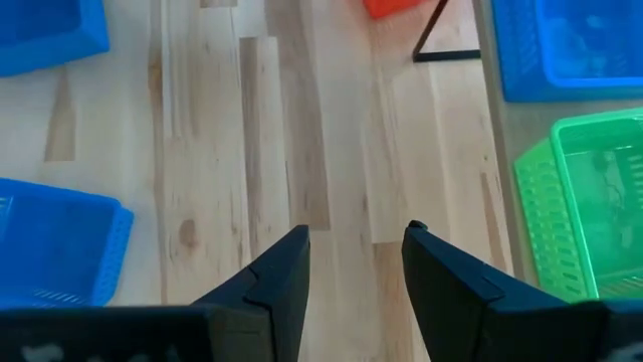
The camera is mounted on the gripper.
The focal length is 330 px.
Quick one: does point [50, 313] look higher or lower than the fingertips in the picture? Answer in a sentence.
In the picture, point [50, 313] appears lower than the fingertips.

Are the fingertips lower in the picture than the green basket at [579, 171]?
Yes.

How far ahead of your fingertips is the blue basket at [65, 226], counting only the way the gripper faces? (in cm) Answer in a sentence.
The approach depth from the fingertips to the blue basket at [65, 226] is about 20.5 cm.

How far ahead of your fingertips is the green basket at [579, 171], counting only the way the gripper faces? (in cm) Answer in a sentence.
The approach depth from the fingertips to the green basket at [579, 171] is about 12.4 cm.

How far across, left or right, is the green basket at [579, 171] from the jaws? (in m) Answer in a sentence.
Seen from the wrist camera, the green basket at [579, 171] is offset from the fingertips by 0.171 m right.

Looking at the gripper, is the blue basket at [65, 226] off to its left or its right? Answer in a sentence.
To line up with the blue basket at [65, 226], the gripper must shift left.

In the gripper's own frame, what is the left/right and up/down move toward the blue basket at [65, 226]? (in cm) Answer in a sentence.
The sideways and vertical offset from the gripper's axis to the blue basket at [65, 226] is 28.5 cm left and 10.7 cm down.

